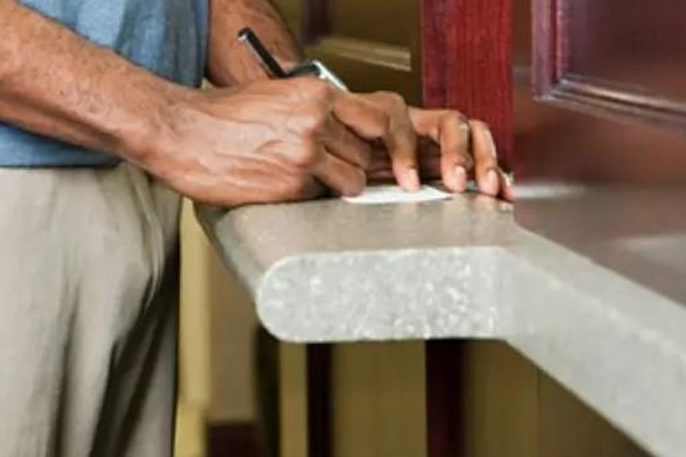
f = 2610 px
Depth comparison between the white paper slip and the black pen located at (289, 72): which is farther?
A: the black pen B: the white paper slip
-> A
